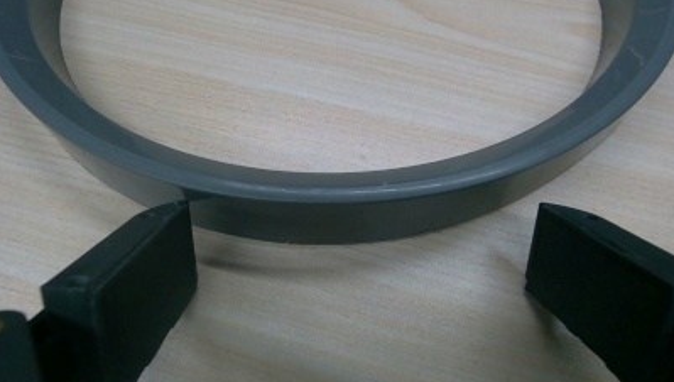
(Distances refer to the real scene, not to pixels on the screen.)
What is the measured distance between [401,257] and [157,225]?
6.4cm

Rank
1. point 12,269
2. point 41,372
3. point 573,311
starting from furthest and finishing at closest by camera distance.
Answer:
1. point 12,269
2. point 573,311
3. point 41,372

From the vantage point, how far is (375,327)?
9.5 centimetres

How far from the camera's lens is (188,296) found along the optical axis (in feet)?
0.278

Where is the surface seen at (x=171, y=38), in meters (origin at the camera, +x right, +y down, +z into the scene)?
(-0.064, -0.059, 0.140)

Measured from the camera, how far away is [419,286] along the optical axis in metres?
0.100

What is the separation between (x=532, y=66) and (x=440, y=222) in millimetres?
81

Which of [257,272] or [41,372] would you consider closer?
[41,372]

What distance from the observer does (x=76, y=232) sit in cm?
10.3

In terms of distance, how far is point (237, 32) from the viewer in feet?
0.466

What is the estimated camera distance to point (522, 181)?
0.090 meters

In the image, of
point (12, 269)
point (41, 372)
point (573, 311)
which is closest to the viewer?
point (41, 372)

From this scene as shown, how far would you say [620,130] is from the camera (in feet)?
0.410

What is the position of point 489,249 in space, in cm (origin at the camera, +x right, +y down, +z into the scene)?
(4.4, 1.7, 10.6)

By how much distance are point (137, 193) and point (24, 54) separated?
2.03 inches

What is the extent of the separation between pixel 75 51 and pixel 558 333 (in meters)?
0.186

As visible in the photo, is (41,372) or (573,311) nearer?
(41,372)

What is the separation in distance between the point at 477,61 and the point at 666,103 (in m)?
0.066

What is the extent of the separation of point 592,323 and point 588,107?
0.173 ft

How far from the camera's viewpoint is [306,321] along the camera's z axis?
0.312 ft

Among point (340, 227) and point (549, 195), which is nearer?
point (340, 227)

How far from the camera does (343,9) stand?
0.492 ft

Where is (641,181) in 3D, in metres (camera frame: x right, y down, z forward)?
(0.096, -0.003, 0.117)
